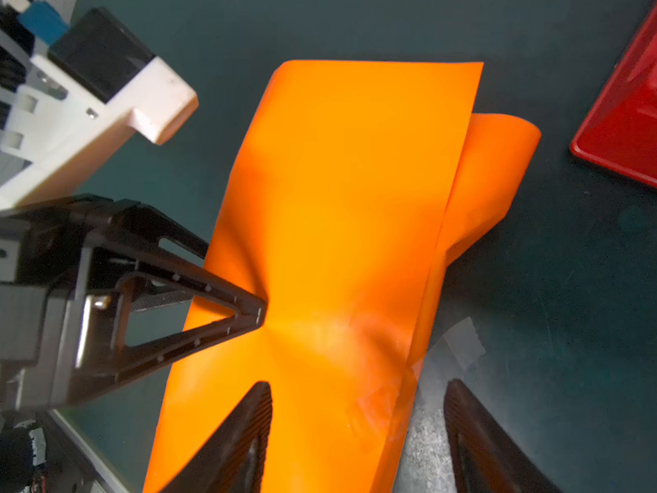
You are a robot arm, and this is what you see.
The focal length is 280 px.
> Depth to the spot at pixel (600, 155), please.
About 14.3 centimetres
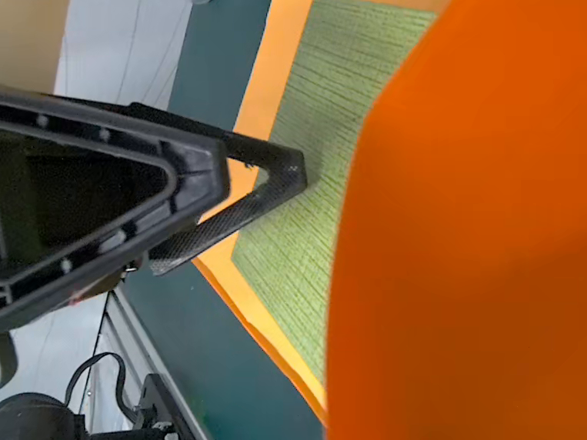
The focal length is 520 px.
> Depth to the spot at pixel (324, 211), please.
About 21.1 centimetres
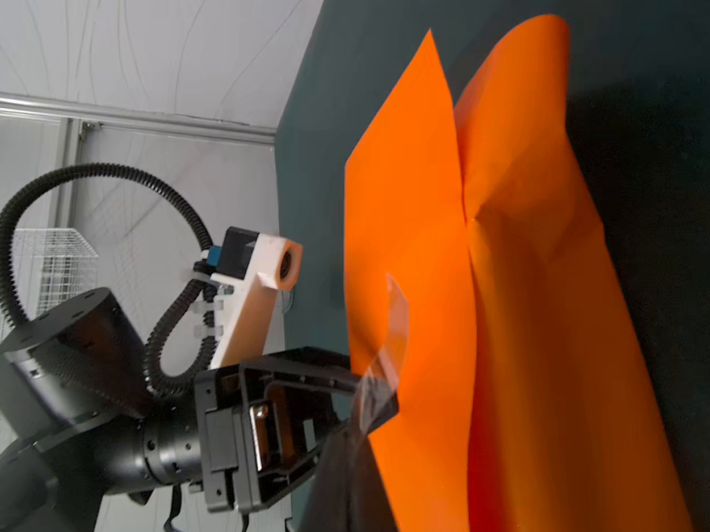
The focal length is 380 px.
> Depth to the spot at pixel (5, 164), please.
About 65.9 centimetres
